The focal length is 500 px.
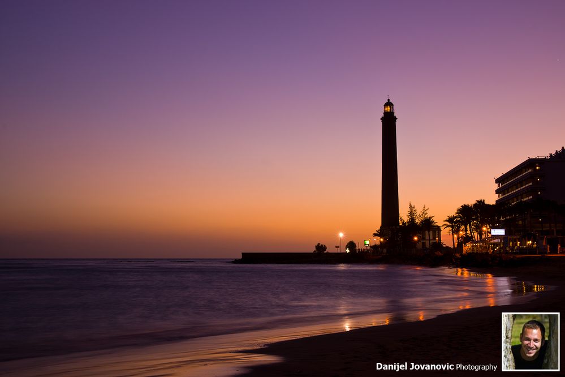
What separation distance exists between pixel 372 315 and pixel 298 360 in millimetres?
13595

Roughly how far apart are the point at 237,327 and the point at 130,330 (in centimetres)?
464

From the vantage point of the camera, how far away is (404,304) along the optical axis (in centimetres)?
2983

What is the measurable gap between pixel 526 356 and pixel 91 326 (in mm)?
21738

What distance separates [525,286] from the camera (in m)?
37.0

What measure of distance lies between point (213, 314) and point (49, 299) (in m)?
19.2

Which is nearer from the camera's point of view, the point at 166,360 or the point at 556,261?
the point at 166,360

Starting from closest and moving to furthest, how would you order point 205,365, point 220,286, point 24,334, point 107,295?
1. point 205,365
2. point 24,334
3. point 107,295
4. point 220,286

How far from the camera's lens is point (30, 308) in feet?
110

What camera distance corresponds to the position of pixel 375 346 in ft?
38.7

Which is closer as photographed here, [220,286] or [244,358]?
[244,358]

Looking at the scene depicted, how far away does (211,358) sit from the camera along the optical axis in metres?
11.8

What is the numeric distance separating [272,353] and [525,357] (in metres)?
6.26

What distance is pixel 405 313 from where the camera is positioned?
74.5ft

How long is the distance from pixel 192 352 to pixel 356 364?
558 centimetres

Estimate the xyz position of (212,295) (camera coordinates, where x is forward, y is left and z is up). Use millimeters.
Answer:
(43625, 6120, -9303)

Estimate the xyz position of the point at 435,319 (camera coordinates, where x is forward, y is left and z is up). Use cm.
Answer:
(1833, -560, -480)

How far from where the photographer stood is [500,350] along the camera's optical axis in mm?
10328

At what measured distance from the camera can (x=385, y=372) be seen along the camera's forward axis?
878 cm

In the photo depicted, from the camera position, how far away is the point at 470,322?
1585 centimetres

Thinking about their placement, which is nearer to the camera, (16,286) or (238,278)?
(16,286)

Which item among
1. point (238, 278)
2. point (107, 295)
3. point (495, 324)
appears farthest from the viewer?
point (238, 278)

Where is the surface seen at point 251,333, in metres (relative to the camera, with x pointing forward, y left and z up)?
(19.19, 1.17, -5.55)
